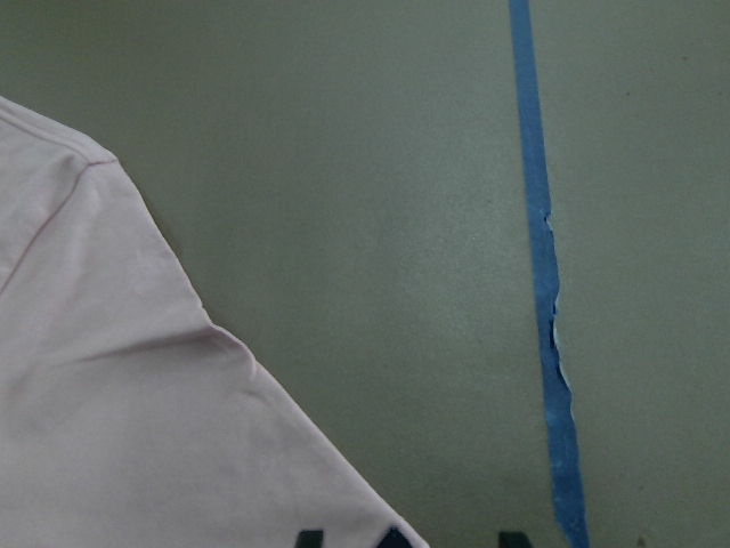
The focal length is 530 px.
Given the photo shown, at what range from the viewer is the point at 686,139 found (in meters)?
0.23

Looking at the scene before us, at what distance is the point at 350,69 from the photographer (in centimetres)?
26.3

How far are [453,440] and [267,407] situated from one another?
68 millimetres

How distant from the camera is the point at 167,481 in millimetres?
183

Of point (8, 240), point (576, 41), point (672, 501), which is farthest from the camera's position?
point (576, 41)

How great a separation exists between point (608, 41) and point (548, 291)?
14.3 centimetres

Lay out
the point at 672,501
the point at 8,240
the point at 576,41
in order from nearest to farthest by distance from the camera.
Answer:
the point at 672,501 → the point at 8,240 → the point at 576,41

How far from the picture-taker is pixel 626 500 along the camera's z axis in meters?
0.17

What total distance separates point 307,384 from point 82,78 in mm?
201

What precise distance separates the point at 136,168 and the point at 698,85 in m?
0.27

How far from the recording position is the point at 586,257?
21.2 cm

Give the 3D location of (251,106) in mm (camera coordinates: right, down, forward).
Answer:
(-56, -80, 256)

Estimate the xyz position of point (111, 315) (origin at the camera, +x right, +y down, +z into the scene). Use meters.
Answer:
(-0.102, 0.017, 0.211)

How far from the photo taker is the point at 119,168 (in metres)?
0.24

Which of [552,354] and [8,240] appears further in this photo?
[8,240]

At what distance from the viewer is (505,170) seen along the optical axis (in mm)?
232

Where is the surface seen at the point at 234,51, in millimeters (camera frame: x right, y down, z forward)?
(-68, -114, 272)

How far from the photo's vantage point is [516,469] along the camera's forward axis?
0.589 ft

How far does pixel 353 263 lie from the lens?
216 mm

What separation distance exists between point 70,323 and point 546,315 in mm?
188

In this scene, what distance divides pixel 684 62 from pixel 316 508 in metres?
0.26

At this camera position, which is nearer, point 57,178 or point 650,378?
point 650,378

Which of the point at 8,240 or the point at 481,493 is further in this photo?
the point at 8,240
